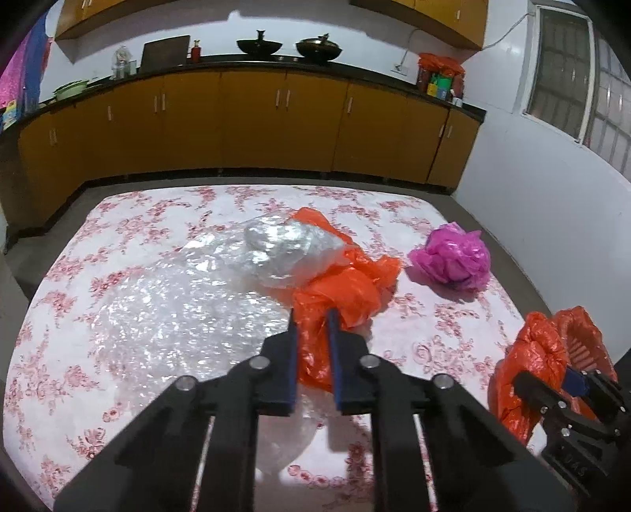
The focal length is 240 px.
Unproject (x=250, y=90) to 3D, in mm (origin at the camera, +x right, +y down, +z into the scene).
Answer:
(-367, -965, 1122)

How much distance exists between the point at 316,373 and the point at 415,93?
175.7 cm

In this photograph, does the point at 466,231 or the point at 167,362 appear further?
the point at 466,231

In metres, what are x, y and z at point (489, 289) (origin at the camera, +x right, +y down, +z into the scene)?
(0.213, 0.039, 0.236)

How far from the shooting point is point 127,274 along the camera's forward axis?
0.18 metres

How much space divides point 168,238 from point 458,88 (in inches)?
92.91

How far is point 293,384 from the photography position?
7.0cm

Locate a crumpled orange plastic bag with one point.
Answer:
(347, 291)

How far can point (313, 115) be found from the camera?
4.253ft

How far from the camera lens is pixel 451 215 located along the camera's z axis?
1.58m

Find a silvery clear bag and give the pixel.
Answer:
[275, 244]

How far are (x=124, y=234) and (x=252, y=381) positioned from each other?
10.03 inches

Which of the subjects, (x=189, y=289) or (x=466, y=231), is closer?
(x=189, y=289)

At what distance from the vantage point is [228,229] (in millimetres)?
247

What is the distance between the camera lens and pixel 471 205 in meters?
1.68

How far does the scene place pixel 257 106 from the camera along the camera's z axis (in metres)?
1.20

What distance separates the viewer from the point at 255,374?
7.1cm

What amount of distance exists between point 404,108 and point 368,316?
1.67 m

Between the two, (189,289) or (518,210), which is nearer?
(189,289)
